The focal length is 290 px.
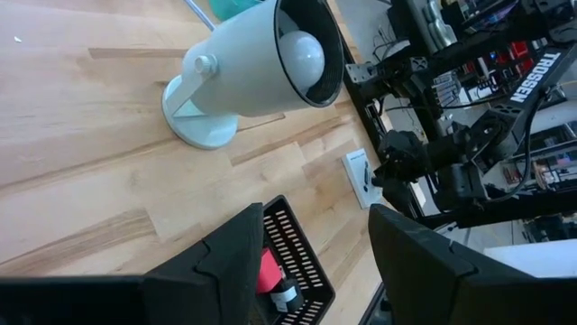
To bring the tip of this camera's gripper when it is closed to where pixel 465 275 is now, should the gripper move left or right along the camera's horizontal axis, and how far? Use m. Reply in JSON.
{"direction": "right", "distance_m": 0.025}

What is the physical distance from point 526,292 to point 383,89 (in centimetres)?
70.1

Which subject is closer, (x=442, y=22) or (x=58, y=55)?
(x=58, y=55)

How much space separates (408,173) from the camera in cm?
56.8

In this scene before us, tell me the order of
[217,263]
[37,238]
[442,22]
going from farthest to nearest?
[442,22], [37,238], [217,263]

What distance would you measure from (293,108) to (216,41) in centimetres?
9.2

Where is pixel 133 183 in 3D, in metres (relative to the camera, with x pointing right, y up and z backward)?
(-0.161, -0.019, -0.298)

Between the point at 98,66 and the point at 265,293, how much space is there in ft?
1.05

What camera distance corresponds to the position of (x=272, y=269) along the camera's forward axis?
1.132 ft

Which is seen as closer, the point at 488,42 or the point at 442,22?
the point at 488,42

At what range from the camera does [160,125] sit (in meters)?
0.34

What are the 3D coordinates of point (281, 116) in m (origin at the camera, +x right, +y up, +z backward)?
(-0.016, 0.083, -0.505)

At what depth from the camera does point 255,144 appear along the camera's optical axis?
0.44 metres

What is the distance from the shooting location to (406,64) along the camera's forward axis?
63.6 centimetres

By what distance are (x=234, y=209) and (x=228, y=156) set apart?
0.07 metres

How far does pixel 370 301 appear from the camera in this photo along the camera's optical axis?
51.3 centimetres

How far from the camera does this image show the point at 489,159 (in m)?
0.48

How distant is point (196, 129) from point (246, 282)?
310 millimetres

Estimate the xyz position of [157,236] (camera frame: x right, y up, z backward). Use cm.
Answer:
(-13.7, -7.3, -29.7)

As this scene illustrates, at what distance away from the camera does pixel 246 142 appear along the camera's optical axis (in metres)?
0.43

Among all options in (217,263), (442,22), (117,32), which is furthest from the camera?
(442,22)

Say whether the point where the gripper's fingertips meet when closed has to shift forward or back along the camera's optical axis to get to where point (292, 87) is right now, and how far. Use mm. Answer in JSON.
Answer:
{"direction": "forward", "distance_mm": 132}

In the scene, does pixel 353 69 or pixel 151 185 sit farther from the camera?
pixel 353 69

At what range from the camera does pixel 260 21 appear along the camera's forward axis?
0.23m

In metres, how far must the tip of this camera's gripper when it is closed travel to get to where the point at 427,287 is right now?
0.05

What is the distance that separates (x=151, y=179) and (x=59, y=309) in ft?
0.99

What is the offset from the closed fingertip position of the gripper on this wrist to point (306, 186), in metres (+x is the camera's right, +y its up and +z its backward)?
(0.017, -0.017, -0.384)
